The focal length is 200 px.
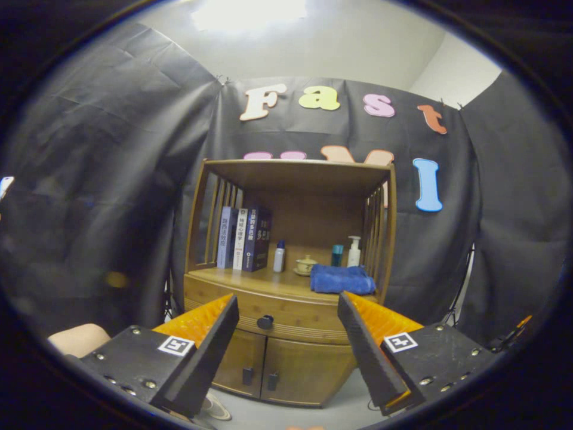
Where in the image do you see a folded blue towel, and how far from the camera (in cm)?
(342,279), 47.3 cm

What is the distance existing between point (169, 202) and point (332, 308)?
87.4cm

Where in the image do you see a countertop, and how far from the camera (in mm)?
(255, 279), 561 mm

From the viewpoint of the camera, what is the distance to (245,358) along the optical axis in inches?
16.07

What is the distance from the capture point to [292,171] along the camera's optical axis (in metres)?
0.580

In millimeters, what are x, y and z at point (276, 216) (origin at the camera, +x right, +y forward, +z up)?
(-43, 848, -7)

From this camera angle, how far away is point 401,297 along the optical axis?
70.2cm

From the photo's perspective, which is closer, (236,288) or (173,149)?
(236,288)

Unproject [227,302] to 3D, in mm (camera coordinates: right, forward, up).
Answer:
(-43, 123, -71)

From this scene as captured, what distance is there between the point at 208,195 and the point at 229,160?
44.6cm

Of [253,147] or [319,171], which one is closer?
[319,171]

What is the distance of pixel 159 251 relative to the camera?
767 millimetres

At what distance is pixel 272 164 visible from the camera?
1.753ft

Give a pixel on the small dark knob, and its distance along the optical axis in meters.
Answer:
(265, 322), 0.393 meters

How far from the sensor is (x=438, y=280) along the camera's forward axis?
677 millimetres

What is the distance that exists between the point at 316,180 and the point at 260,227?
0.925 feet

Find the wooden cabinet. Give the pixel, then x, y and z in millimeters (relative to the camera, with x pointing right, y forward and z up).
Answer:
(285, 286), at (-5, 517, -232)

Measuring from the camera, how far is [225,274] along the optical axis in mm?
573

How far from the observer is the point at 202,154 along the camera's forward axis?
955 mm

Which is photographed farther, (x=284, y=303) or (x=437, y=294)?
(x=437, y=294)

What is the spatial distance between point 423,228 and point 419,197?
0.169m
